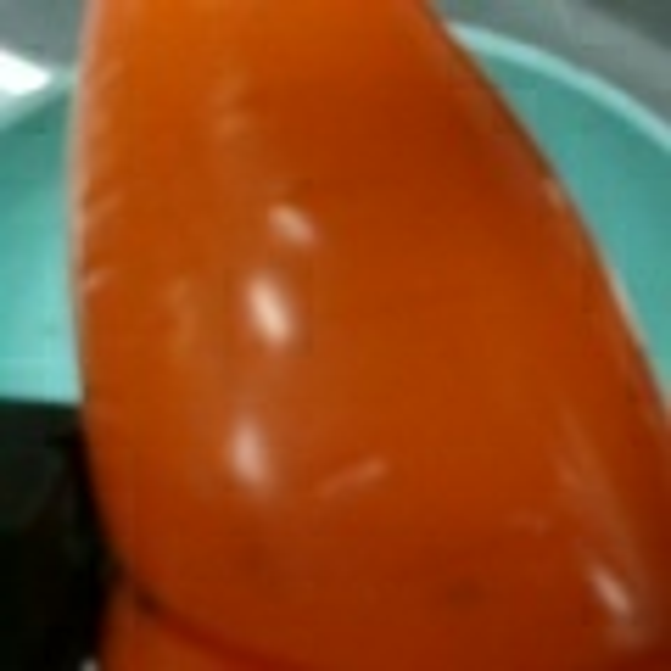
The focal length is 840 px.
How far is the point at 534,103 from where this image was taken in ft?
0.338

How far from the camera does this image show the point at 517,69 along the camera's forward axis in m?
0.096

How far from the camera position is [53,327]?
137mm

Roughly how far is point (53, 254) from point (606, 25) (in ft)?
0.322

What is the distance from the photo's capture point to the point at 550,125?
107mm

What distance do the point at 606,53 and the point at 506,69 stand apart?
5.9 centimetres

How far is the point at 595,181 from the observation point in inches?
4.48

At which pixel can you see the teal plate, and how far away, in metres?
(36, 282), 0.128 metres

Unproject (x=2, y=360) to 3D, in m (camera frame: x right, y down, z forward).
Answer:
(-0.056, 0.000, 0.134)

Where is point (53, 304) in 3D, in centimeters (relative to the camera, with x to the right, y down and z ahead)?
(-4.9, -0.9, 13.4)

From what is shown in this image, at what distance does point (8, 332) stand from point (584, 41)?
10.6cm

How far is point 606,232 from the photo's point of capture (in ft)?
0.403

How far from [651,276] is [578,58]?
4.6 centimetres

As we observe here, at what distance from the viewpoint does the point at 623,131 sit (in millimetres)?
100

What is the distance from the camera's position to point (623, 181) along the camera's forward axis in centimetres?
10.9
